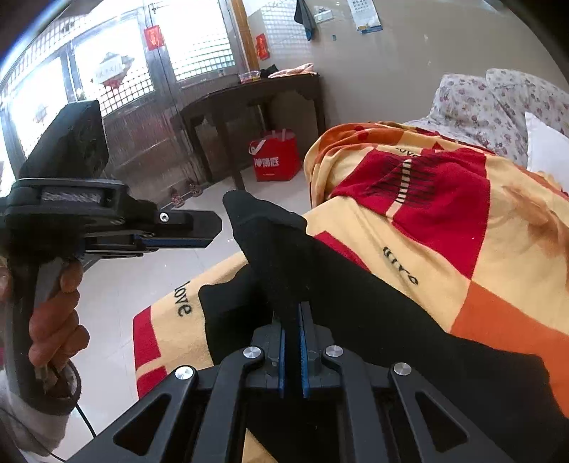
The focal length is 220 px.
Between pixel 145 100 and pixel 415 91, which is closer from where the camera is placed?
pixel 415 91

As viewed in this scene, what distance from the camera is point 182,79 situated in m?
1.227

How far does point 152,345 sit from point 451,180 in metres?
0.357

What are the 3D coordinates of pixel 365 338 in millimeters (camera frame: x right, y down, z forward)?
(49, 54, 122)

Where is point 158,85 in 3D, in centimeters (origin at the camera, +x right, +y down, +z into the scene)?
(-99.6, -129.9, 114.0)

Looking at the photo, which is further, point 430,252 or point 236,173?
point 236,173

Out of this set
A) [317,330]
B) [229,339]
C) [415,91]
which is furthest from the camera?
[415,91]

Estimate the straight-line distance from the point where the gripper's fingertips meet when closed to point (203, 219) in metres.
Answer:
0.085

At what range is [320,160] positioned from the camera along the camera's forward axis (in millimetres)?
400

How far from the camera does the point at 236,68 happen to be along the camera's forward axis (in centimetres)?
140.6

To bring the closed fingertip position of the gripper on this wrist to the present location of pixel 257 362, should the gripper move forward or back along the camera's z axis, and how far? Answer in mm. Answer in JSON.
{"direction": "back", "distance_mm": 57}

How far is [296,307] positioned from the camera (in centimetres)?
10.9

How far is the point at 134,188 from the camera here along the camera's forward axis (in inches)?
57.52

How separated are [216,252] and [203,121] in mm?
1114

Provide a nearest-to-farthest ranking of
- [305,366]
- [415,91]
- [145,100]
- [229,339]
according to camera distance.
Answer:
[305,366]
[229,339]
[415,91]
[145,100]

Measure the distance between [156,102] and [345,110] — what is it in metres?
1.428

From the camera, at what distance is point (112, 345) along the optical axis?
2.468 feet

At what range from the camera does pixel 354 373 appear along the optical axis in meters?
0.062

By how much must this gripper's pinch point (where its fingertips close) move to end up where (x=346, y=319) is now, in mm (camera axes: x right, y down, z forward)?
(38, 7, 2)

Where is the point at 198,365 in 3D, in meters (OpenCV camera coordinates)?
(-0.069, 0.092, 0.148)

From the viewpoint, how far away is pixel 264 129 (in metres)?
1.755

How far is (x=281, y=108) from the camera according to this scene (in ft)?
4.912

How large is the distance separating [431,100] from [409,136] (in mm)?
664

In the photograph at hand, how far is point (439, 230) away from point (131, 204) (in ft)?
0.875

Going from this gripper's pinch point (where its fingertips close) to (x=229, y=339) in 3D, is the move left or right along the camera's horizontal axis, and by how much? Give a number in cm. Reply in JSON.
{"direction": "left", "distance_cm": 4.1}

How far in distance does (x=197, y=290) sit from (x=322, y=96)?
4.943 ft

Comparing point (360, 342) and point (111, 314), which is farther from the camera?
point (111, 314)
